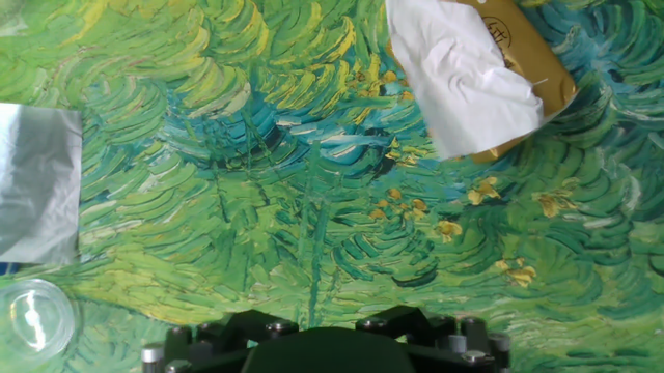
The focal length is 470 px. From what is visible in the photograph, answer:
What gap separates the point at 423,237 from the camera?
0.427 metres

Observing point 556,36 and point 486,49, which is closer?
point 486,49

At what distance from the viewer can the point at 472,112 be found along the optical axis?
1.206ft

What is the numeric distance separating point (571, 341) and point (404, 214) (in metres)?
0.190

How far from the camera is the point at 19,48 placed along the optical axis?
0.423 metres

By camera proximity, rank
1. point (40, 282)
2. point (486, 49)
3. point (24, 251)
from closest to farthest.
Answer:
point (486, 49) < point (24, 251) < point (40, 282)

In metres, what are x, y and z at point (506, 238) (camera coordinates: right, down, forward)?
(0.156, 0.052, 0.429)

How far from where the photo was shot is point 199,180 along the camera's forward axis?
16.76 inches

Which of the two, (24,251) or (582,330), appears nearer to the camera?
(24,251)

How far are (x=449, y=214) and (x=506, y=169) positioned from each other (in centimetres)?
6.7

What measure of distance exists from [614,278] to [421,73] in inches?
10.25

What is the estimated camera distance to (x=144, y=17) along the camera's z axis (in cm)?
42.6

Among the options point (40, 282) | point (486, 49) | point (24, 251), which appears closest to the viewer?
point (486, 49)

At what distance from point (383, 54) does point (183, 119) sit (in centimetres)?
19.2

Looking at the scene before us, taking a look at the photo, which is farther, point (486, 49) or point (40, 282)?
point (40, 282)

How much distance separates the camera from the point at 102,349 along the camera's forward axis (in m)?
0.423

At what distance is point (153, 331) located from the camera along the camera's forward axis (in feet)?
1.390

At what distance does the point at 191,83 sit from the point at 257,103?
0.062 m

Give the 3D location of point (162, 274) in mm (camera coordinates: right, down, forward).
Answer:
(-156, 83, 424)

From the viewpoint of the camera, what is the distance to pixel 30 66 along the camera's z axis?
1.389 feet

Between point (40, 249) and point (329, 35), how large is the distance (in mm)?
313

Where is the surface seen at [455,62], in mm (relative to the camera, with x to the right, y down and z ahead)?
(95, -95, 371)

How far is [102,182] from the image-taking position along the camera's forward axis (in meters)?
0.424
